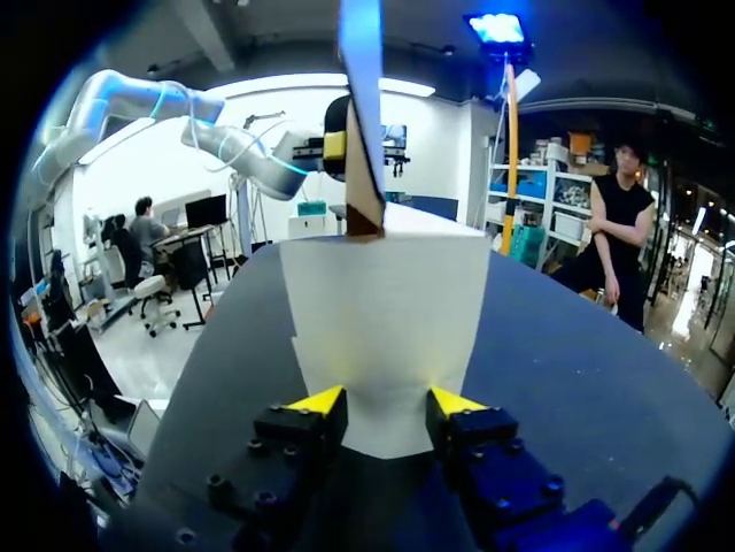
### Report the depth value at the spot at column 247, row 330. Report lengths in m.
0.256

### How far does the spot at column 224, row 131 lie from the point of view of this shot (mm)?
396

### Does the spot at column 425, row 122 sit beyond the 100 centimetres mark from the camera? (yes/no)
yes

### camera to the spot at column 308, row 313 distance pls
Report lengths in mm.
95

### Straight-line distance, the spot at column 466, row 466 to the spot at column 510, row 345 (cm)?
22.4

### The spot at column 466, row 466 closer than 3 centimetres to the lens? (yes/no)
no

